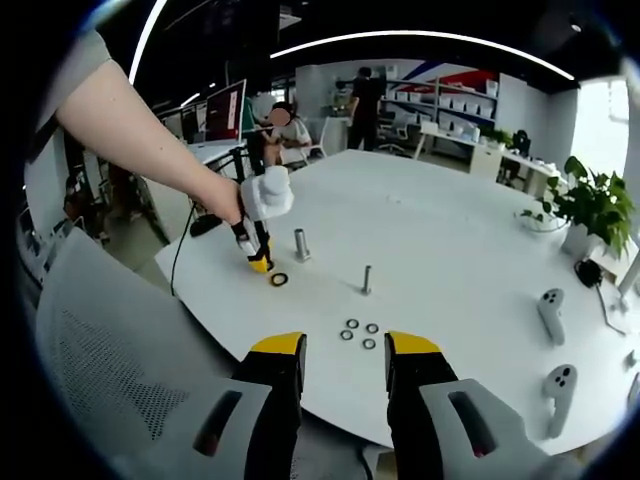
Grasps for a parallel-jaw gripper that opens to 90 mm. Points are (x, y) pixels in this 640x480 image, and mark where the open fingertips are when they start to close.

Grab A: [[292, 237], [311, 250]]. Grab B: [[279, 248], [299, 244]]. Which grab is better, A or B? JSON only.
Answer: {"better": "A", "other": "finger_hits_object"}

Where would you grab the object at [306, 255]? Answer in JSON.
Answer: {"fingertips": [[291, 245], [311, 243]]}

